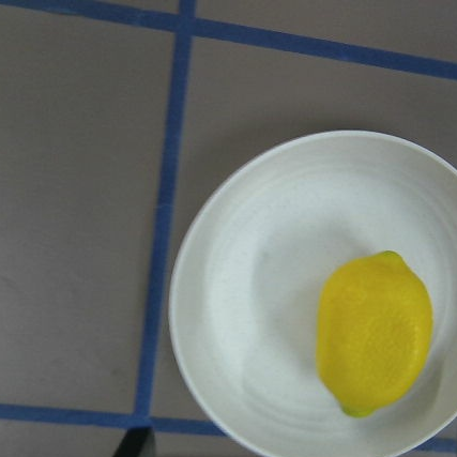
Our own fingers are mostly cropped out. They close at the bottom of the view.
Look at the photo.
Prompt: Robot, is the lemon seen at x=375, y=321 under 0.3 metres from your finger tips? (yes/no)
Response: yes

